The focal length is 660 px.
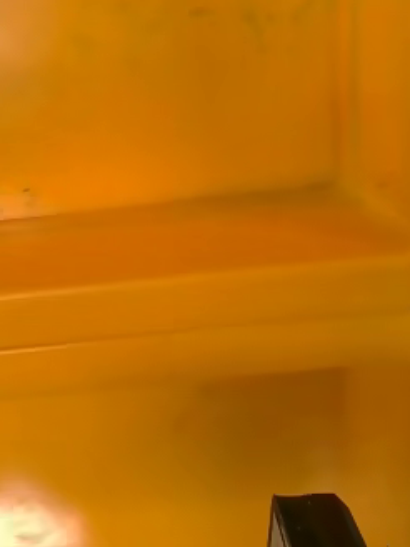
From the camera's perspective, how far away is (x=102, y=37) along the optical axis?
0.209m

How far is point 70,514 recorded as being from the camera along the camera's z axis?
26.6 cm

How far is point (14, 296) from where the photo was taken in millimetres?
168

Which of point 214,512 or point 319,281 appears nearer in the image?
point 319,281

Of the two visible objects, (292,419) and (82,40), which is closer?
(82,40)

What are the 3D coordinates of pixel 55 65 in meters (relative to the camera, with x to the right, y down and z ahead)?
(-0.050, -0.069, 0.210)

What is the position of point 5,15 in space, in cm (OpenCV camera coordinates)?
(-6.5, -8.4, 20.3)

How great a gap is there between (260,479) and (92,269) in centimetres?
13.1

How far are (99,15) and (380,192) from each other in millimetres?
106

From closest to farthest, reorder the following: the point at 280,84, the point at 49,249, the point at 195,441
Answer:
1. the point at 49,249
2. the point at 280,84
3. the point at 195,441

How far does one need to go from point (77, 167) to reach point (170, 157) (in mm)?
32

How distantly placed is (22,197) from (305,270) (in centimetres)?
10.5

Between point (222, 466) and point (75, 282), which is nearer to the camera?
point (75, 282)

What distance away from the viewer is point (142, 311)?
173 mm

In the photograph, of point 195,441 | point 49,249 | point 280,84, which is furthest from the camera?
point 195,441

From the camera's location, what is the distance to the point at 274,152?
8.96 inches

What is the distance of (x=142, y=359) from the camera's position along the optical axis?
6.97 inches

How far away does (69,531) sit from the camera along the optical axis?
26.8cm

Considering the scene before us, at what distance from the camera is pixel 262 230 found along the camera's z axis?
20.1 cm

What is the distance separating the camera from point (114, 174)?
0.734 ft

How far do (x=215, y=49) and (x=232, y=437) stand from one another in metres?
0.146

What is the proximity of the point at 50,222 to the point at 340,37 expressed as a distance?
11.6 cm

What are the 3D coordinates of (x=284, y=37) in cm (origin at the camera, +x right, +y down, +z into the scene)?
(2.6, -7.8, 21.5)
